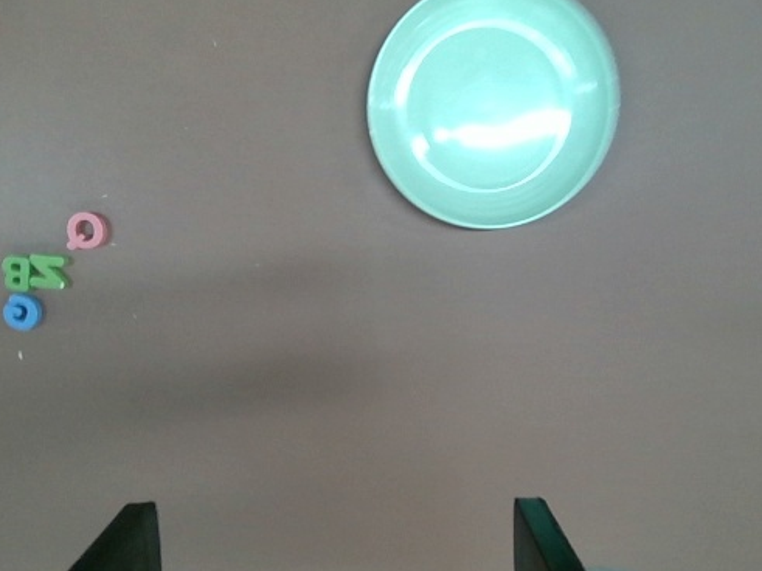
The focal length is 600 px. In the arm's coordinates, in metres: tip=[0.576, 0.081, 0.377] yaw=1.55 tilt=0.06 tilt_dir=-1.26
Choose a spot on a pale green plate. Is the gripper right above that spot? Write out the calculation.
Pale green plate: pixel (494, 98)
Going straight down, the gripper lands at: (383, 302)
Gap right in the picture: about 0.092 m
Gap up in the picture: about 0.172 m
Picture right, in the arm's axes = (cos(yaw), sin(yaw)) = (cos(1.55), sin(1.55)) = (0.021, 1.000)
Picture up, in the arm's axes = (-sin(yaw), cos(yaw)) = (-1.000, 0.021)
Move = gap right * picture right + gap up * picture up = 0.092 * (0.021, 1.000) + 0.172 * (-1.000, 0.021) = (-0.170, 0.096) m
Goal = tip + move = (0.576, 0.081) + (-0.170, 0.096) = (0.406, 0.177) m
Distance to move = sqrt((-0.170)^2 + 0.096^2) = 0.195 m
Lined up (within 0.02 m)? 0.195 >= 0.02, so no
